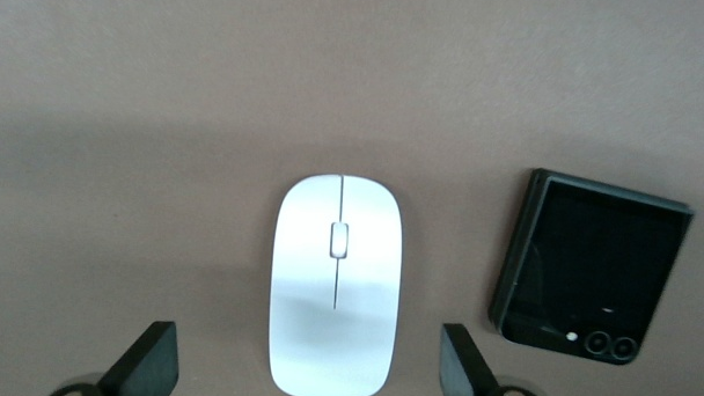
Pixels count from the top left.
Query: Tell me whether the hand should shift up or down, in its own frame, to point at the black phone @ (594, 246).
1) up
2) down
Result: 1)
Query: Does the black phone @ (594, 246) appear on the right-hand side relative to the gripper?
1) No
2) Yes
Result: 2)
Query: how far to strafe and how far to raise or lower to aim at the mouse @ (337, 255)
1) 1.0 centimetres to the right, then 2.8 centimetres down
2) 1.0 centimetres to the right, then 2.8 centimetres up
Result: 2)
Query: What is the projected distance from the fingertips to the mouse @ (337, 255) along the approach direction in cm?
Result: 3.1 centimetres
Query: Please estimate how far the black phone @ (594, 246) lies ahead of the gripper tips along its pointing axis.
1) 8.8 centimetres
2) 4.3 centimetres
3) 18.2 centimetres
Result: 2)
